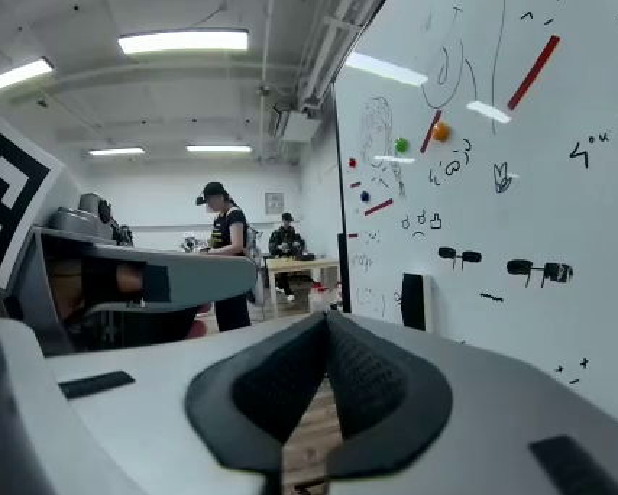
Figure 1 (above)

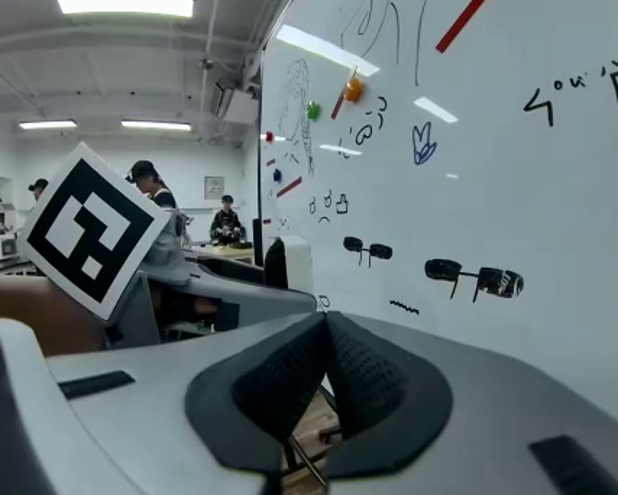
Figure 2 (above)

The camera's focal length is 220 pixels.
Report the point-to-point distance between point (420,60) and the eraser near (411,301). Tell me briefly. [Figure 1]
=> Around 0.45 m, point to point.
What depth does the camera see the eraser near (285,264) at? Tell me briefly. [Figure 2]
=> Close to 0.17 m.
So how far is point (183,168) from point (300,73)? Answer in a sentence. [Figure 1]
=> My estimate is 3.65 m.
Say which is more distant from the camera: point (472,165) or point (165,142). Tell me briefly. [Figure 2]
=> point (165,142)
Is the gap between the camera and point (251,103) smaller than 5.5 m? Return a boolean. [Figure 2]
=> True
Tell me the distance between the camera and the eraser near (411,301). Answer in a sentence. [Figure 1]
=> It's 0.37 m away.
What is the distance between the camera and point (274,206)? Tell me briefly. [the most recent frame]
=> Estimated at 0.51 m.
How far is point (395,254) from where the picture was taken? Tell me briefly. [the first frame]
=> 0.45 m.
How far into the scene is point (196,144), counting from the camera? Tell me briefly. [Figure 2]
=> 4.07 m, roughly.
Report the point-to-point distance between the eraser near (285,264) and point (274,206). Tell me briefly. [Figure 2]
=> Around 0.36 m, point to point.
